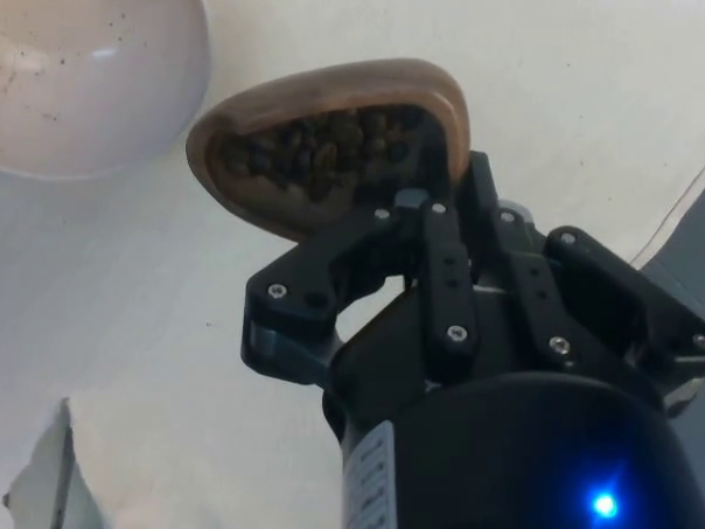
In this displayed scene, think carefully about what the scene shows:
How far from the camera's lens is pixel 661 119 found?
1.613ft

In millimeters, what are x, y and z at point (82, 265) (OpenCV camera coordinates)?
(-153, 1, 407)

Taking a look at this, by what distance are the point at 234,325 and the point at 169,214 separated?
0.103m

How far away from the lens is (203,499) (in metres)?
0.591

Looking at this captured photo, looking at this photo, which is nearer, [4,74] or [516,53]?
[4,74]

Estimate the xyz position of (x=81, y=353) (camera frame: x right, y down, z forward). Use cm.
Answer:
(-17.0, 5.6, 44.7)

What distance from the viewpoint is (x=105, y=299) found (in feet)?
1.403

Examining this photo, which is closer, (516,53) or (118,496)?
(516,53)

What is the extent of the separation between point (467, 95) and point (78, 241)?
0.238 m

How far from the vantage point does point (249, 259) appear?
44.6 centimetres

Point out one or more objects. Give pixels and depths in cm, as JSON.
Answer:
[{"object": "bowl", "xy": [82, 77], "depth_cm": 33.2}, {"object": "cup", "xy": [333, 136], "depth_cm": 21.2}]

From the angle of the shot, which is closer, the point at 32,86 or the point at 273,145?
the point at 273,145

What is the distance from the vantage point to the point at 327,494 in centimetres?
65.5

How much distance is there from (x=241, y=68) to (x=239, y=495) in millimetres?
384

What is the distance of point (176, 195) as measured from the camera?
0.399 metres

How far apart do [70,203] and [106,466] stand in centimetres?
23.0

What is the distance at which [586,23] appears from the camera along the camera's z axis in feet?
1.381

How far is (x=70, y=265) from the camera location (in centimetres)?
40.5
